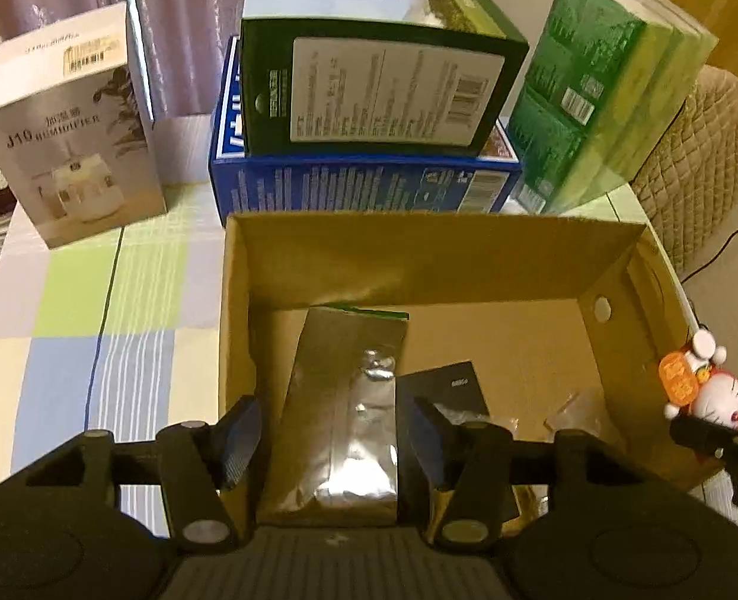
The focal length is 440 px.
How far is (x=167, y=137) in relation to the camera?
44.1 cm

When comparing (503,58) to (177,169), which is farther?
(177,169)

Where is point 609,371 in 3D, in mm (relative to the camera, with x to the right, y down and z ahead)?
(229, 67, 371)

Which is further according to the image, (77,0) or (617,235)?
(77,0)

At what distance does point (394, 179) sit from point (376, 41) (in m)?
0.13

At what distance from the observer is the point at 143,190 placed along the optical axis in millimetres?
349

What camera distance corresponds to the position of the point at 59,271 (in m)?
0.34

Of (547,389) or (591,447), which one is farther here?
(547,389)

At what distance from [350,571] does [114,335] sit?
34.9cm

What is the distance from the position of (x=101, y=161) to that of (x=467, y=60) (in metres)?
0.29

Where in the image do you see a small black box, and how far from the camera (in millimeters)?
(451, 390), 304 millimeters

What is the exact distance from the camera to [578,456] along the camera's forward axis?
0.265 ft

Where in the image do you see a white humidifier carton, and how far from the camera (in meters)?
[70, 130], 0.252 meters

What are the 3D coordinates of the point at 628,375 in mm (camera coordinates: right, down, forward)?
(234, 67, 345)

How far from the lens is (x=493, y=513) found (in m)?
0.07

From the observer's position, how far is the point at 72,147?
0.871 ft

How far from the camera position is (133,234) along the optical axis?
37.8cm

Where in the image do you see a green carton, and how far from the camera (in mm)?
[378,77], 271 mm

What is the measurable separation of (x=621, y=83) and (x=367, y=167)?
245mm

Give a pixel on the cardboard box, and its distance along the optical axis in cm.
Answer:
(431, 260), 31.8 cm

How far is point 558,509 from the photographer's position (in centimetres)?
6.3

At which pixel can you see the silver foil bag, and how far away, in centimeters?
(339, 427), 31.7 centimeters

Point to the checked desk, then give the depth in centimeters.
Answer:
(105, 302), 34.2 centimeters
